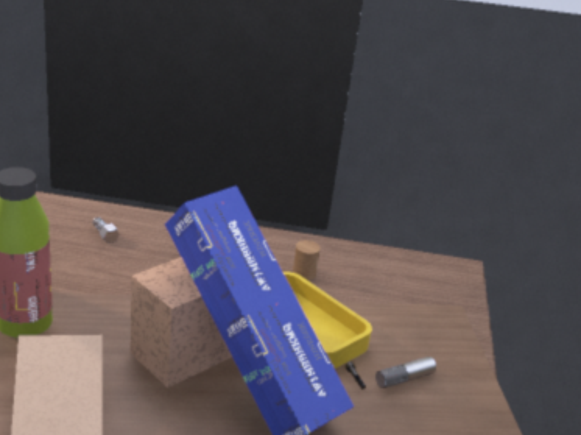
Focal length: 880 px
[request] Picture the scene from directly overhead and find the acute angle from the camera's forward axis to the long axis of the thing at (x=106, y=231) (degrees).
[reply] 42
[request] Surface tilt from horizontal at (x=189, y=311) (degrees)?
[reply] 89
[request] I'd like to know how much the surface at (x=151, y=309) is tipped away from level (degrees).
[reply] 90
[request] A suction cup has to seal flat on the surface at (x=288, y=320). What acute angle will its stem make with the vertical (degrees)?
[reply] 38
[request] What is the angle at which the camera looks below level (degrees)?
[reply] 30
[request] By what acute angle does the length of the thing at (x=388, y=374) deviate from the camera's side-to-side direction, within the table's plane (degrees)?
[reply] 30
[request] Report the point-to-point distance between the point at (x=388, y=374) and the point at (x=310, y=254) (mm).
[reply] 156
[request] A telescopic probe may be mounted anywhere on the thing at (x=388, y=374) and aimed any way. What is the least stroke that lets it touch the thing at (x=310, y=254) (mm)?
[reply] 144
